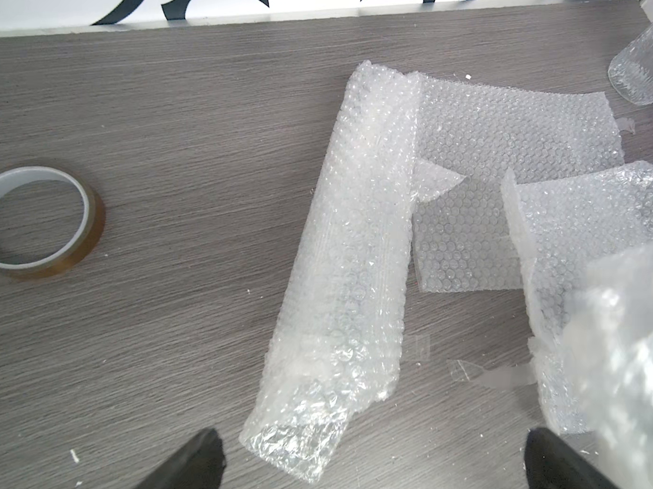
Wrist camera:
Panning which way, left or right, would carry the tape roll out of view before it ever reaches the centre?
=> right
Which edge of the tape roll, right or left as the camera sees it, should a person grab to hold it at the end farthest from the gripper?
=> left
